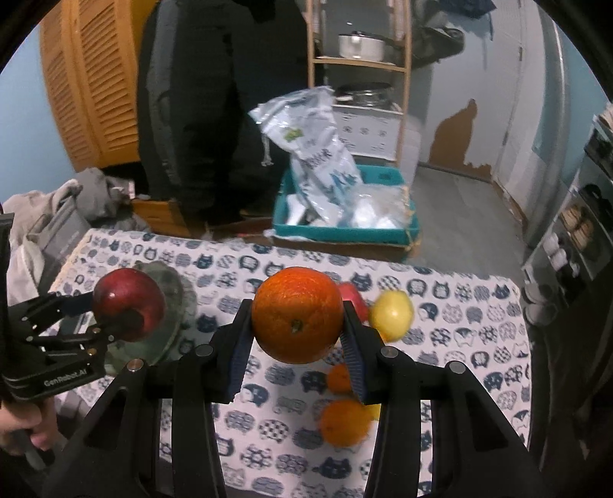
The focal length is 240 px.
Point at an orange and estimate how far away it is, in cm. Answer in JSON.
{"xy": [298, 314], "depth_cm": 8.9}
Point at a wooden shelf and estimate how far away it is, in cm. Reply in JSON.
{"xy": [360, 63], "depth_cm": 52.0}
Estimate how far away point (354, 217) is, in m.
0.555
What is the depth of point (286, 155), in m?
0.641
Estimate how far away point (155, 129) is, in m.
0.527
